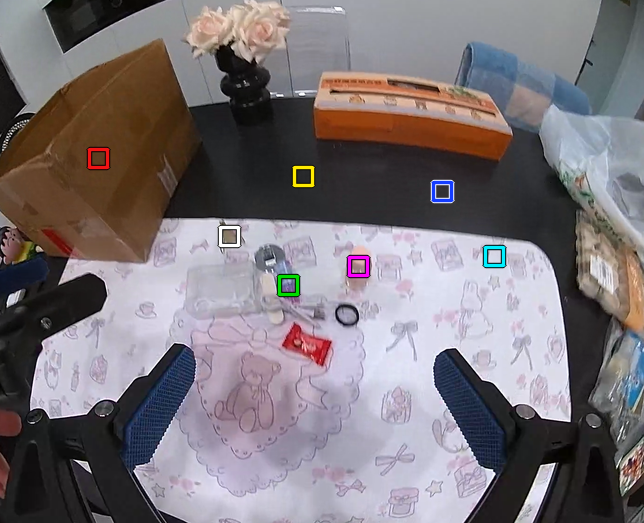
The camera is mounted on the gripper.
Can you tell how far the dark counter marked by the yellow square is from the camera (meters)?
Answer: 0.416 m
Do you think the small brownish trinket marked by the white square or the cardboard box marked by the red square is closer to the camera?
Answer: the cardboard box
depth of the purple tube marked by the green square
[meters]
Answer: 0.315 m
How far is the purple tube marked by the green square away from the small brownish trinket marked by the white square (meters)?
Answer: 0.106 m
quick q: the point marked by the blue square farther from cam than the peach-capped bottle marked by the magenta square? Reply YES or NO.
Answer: YES
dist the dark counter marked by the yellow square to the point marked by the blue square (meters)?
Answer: 0.209 m
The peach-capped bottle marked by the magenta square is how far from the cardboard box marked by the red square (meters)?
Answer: 0.314 m
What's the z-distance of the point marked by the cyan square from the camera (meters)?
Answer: 0.340 m
